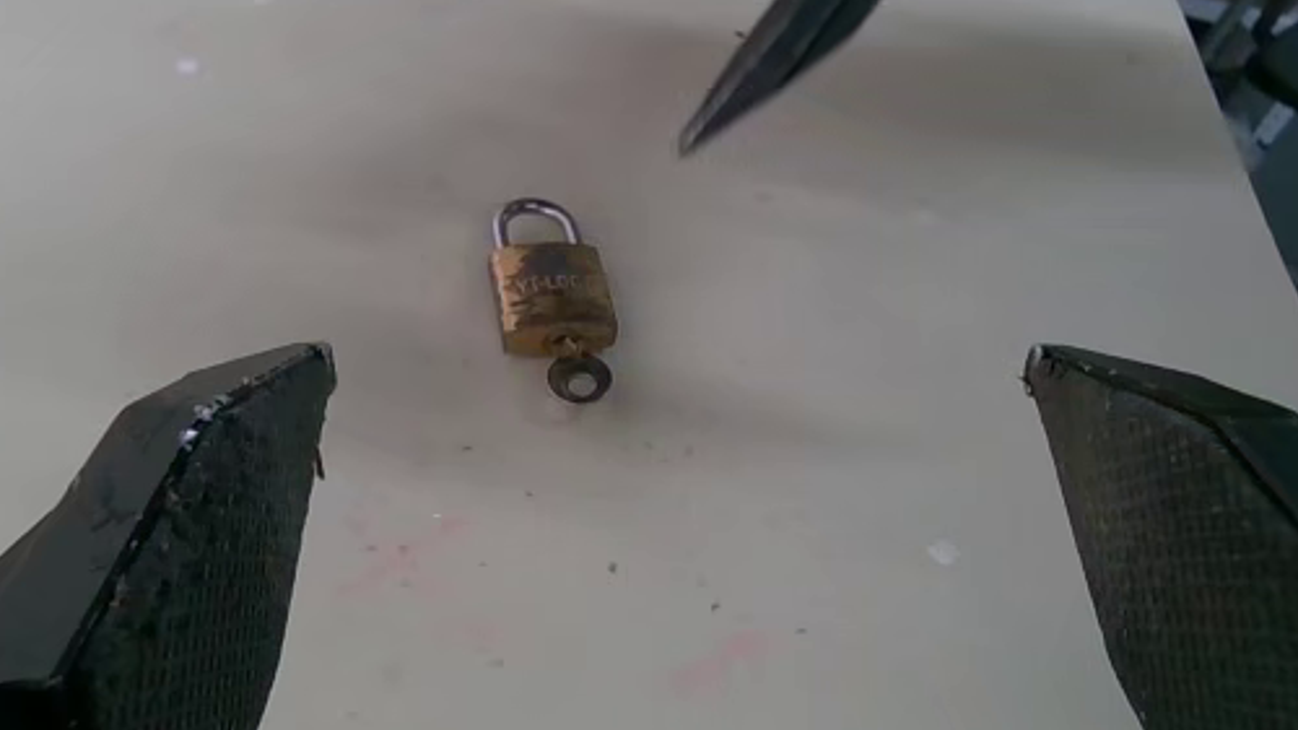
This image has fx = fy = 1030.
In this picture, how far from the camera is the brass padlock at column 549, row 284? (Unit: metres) ~0.20 metres.
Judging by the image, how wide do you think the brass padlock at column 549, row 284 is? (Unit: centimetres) ~2 centimetres.
